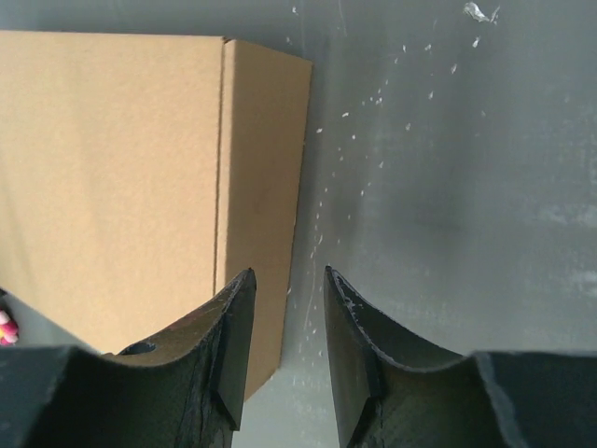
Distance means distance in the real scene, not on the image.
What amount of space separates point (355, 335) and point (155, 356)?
43 mm

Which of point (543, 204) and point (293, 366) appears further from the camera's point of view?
point (293, 366)

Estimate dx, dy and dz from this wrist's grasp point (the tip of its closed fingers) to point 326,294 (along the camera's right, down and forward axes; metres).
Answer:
(0.014, 0.005, -0.012)

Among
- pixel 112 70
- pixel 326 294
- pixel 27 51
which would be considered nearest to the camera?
pixel 326 294

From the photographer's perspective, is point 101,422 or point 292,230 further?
point 292,230

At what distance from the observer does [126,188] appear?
0.573 feet

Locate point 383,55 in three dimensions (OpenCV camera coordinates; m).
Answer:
(0.038, -0.076, 0.161)

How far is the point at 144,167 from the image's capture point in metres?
0.165

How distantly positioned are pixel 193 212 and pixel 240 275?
4.0cm

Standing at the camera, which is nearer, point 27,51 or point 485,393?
point 485,393

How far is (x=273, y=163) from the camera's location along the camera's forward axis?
0.171m

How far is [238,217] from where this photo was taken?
15.7 centimetres

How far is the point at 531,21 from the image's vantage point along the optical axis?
0.133m

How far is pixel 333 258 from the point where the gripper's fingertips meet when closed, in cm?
5.5

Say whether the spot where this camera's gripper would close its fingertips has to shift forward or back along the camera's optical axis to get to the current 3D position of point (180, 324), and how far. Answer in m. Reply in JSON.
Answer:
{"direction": "back", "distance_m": 0.059}

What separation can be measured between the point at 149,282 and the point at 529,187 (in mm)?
177

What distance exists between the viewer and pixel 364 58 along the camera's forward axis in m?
0.165

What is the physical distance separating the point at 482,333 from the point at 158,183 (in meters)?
0.164

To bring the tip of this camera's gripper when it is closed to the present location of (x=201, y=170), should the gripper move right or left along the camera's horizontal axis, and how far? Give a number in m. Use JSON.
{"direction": "left", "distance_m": 0.036}

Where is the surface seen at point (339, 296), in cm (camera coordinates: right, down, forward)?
(1.3, 2.1, 11.3)

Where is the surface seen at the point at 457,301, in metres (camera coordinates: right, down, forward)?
(0.075, 0.035, 0.171)

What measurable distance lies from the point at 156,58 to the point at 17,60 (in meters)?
0.107

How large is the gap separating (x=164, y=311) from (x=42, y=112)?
0.126 m

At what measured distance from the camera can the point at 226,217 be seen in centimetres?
15.0

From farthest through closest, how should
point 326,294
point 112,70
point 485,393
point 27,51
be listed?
point 27,51, point 112,70, point 326,294, point 485,393

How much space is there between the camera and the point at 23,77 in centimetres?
19.5

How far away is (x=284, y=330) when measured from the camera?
0.753ft
